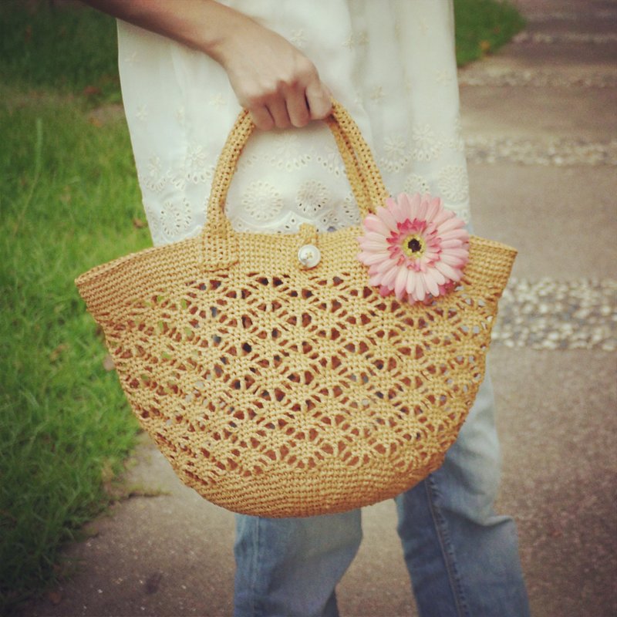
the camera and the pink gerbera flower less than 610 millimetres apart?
no
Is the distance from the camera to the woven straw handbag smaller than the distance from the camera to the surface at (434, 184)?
yes
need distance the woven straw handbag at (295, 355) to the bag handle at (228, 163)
approximately 183 millimetres
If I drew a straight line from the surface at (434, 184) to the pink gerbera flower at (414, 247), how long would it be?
approximately 149 millimetres
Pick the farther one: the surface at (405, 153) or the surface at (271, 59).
the surface at (405, 153)
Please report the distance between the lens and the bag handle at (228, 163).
approximately 1008 millimetres
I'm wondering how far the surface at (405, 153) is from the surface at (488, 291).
approximately 173 millimetres
